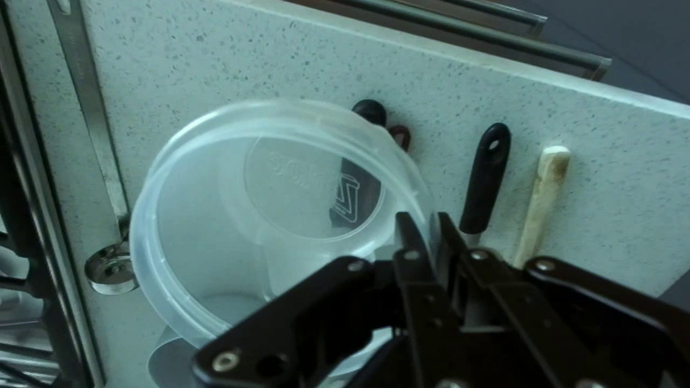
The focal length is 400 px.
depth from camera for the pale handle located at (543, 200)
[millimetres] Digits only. 354
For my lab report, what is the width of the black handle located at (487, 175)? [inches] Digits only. 1.1
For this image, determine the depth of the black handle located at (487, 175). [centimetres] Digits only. 32.9
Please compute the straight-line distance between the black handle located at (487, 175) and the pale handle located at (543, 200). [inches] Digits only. 2.6
